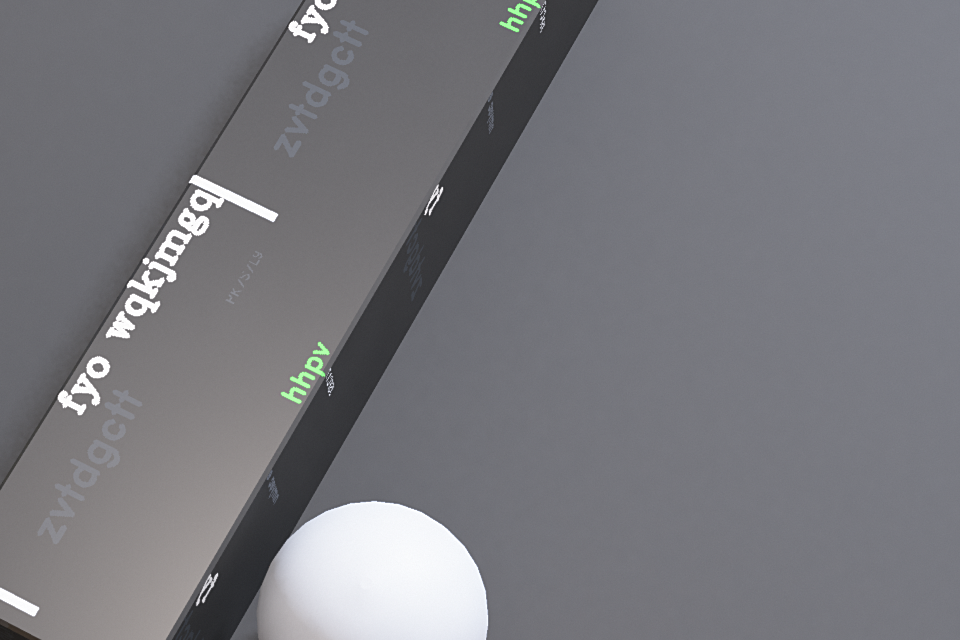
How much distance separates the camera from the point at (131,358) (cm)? Around 49.8 cm.
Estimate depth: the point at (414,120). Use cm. Around 51.6 cm.
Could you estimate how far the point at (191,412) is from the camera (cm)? Around 49.3 cm.
